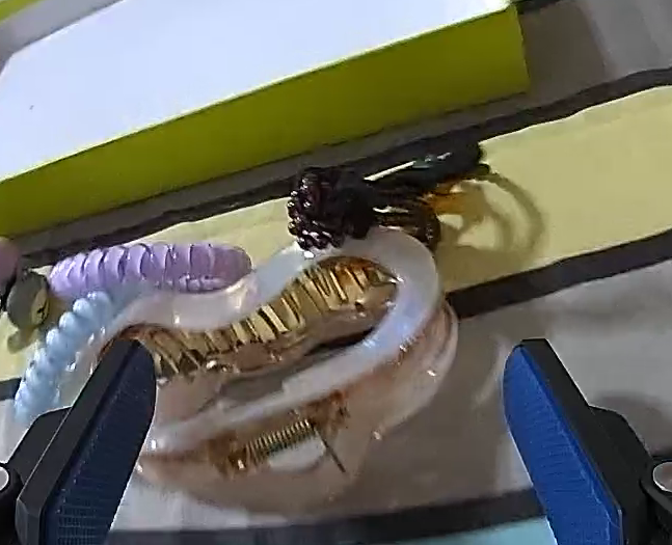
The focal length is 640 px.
Input: Judging by depth only, is the point at column 34, row 463 nearer to the viewer than the point at column 662, row 374? Answer yes or no.
Output: Yes
Input: Judging by depth only, is the point at column 558, row 448 nearer to the viewer than the point at column 27, row 299? Answer yes or no.
Output: Yes
Input: Judging by depth only, is the point at column 52, row 32 nearer to the viewer than the point at column 159, row 500? Answer yes or no.
Output: No
Input: Estimate the camera's range to the point at column 482, row 528.
Output: 12.9 cm from the camera.
Input: I need the actual distance from the point at column 159, row 500 to the point at column 558, row 448, not the on-screen one.
Output: Somewhere around 10.9 cm.
